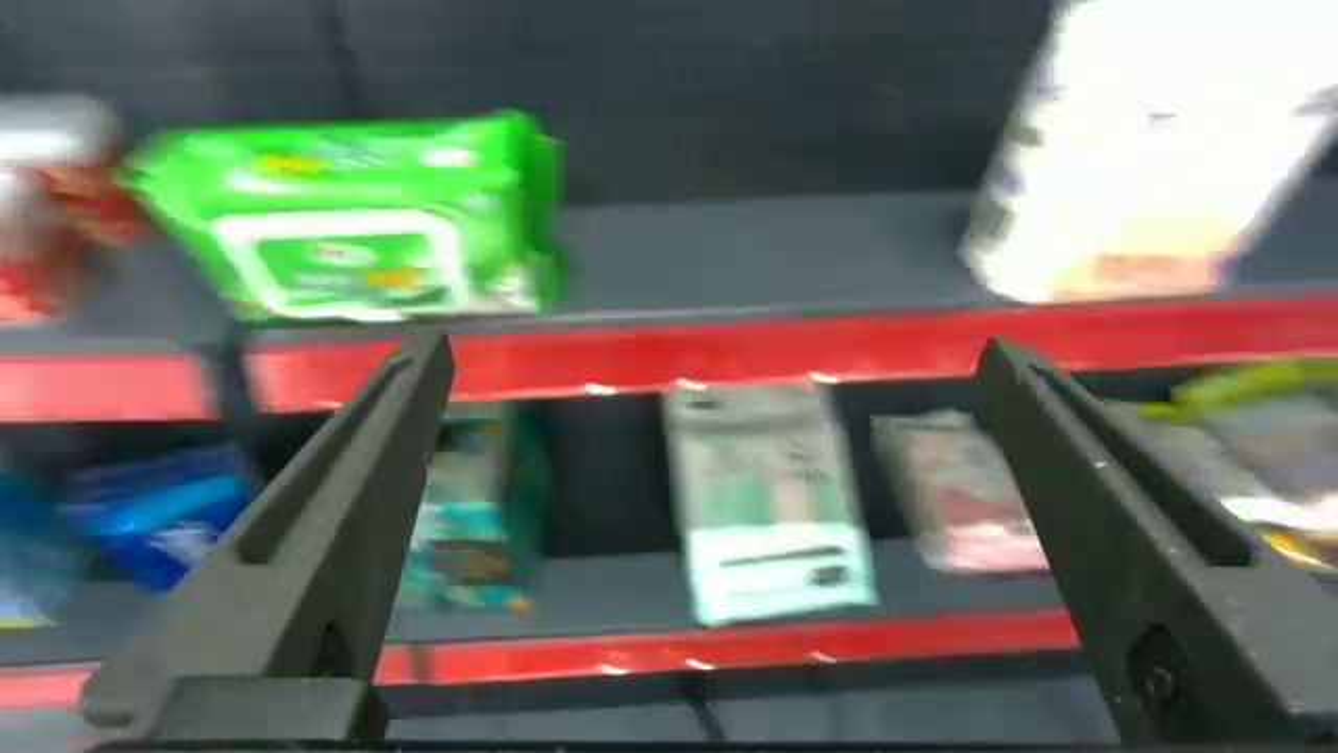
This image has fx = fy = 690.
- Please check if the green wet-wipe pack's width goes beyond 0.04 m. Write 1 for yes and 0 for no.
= 1
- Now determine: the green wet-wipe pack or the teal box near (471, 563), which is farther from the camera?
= teal box
